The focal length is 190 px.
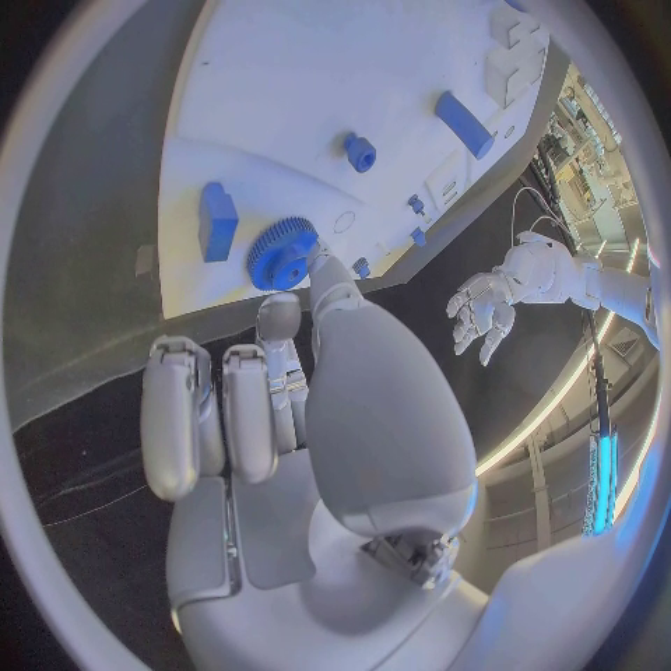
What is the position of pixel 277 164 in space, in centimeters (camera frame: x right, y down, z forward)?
(-2.7, -7.1, 8.0)

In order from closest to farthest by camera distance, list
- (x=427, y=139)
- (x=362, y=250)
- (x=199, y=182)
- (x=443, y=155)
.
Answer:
(x=199, y=182), (x=427, y=139), (x=443, y=155), (x=362, y=250)

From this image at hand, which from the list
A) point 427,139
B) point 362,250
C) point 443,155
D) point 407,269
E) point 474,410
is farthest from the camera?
point 474,410

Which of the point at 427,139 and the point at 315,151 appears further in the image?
the point at 427,139

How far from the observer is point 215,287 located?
12.9cm

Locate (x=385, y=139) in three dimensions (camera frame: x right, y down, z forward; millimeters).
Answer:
(34, -95, 88)

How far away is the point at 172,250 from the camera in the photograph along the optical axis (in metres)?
0.08

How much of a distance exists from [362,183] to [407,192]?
0.299ft

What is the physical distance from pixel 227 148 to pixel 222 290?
0.10 metres

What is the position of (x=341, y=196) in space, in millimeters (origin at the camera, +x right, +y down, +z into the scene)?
(10, -85, 130)

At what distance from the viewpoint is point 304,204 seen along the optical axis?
0.383 ft

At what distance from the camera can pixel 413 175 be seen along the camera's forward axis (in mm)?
148

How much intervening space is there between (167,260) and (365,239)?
0.20 meters

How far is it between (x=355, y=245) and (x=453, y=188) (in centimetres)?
16.2

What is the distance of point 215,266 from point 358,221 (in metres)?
0.13

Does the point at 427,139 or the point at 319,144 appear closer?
the point at 319,144

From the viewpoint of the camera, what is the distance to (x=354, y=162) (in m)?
0.08

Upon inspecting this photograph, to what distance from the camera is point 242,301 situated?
17.4 cm

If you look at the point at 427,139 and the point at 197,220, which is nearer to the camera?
the point at 197,220

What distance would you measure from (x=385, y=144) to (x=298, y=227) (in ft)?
0.24

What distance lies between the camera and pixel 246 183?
8.0 cm

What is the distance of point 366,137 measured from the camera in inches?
3.21

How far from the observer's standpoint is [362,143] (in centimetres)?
7.2
